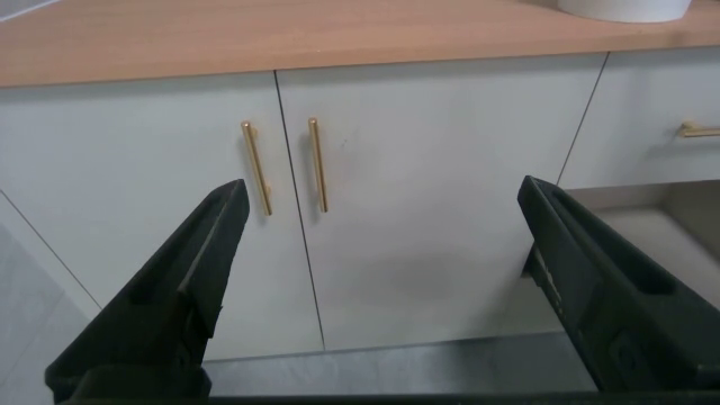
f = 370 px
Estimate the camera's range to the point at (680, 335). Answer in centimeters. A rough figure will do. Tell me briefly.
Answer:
Around 7cm.
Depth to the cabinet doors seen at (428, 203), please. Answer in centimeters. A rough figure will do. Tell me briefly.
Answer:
Depth: 57cm.
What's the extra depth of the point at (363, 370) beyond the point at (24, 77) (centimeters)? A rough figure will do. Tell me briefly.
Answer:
53cm.
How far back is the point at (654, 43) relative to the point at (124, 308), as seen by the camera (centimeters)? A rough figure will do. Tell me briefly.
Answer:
34cm, approximately.
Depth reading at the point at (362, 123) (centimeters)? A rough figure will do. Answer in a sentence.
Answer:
It's 46cm away.
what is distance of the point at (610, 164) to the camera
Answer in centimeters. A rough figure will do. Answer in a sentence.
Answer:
I'd estimate 55cm.
